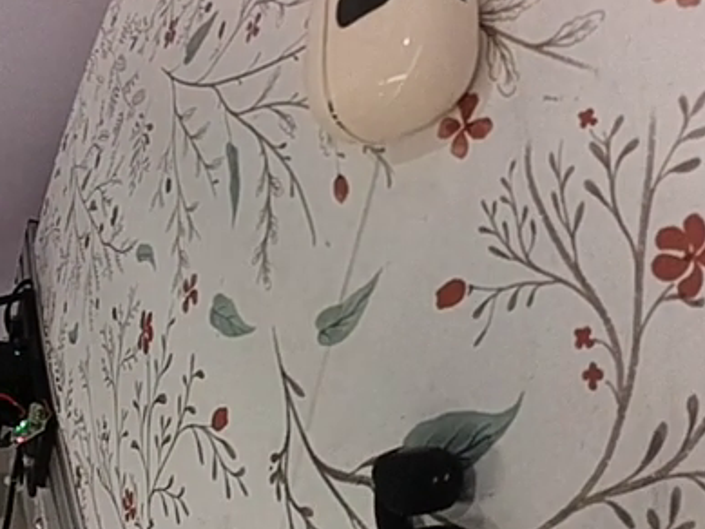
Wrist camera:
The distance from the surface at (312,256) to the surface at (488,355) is 65 mm.
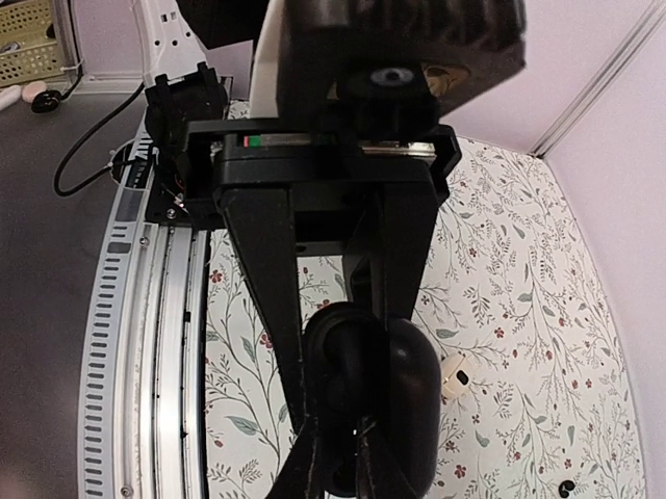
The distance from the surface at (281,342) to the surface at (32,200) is 469 mm.
